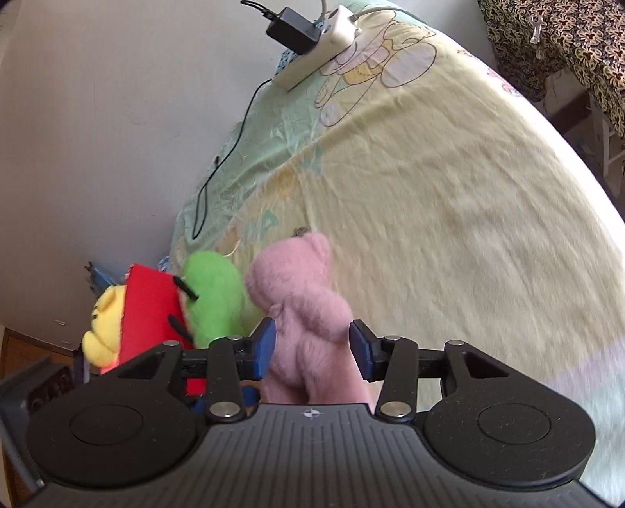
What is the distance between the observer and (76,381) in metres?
1.067

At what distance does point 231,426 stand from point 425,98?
0.792ft

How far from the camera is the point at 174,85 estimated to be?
50.4 cm

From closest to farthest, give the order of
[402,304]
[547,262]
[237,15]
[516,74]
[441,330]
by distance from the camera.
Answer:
[547,262] → [441,330] → [402,304] → [237,15] → [516,74]

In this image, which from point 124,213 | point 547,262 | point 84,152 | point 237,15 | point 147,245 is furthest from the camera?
point 147,245

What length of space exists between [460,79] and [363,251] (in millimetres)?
155

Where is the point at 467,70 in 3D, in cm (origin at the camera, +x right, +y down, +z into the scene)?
(12.0, -14.3, 17.0)

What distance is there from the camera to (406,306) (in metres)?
0.166

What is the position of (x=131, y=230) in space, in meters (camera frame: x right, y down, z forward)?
(-0.608, -0.079, 0.839)

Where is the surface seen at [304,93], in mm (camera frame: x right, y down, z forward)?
(-14, -245, 398)

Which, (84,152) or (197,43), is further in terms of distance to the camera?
(84,152)

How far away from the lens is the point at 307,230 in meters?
0.275

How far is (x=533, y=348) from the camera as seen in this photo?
4.02 inches

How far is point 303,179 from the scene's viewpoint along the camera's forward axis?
30.8cm

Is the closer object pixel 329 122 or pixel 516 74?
pixel 329 122

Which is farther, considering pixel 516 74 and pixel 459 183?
pixel 516 74

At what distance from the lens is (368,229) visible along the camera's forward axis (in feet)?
0.685

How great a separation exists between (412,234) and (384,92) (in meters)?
0.155

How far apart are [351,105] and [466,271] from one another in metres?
0.223

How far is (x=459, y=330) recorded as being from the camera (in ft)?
0.445

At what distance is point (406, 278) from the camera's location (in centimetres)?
17.2

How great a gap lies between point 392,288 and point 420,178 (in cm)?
7.6

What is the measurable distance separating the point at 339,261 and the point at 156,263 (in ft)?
3.216
